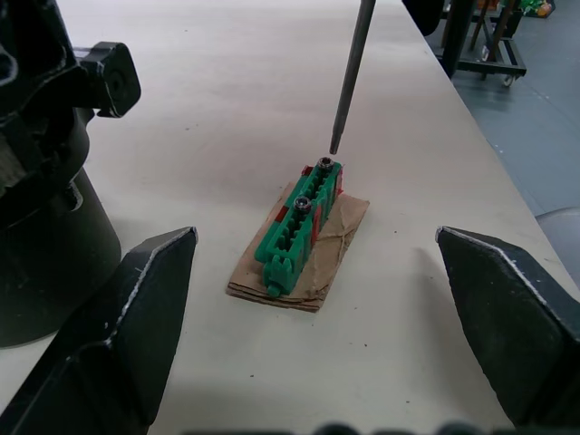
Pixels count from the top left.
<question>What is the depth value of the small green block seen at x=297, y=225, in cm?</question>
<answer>10.4</answer>
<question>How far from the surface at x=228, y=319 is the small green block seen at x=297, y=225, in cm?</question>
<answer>3.2</answer>
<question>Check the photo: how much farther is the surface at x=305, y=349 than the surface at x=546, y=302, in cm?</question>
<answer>2.8</answer>
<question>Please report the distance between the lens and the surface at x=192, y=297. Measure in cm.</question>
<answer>9.9</answer>
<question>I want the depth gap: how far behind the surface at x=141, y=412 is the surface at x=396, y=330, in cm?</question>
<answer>2.7</answer>
